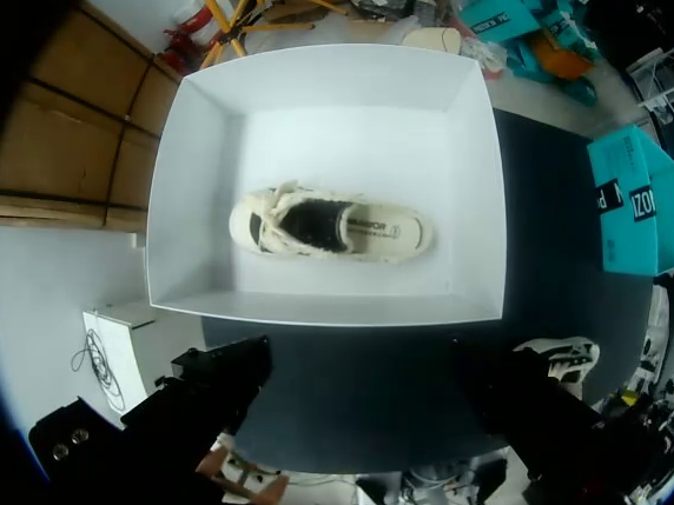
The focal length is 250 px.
Question: what is distance of point 458,111 to the camera
Answer: 27.3 centimeters

Question: Check whether the distance from the camera to point 481,179 exceeds 12 centimeters. Answer yes or no.
Answer: Yes

Question: Estimate how far from the lens point 540,146 is.
Answer: 31.3 centimeters

Question: Less than 22 centimeters from the camera: is that where point 350,432 is? Answer yes or no.
Answer: No

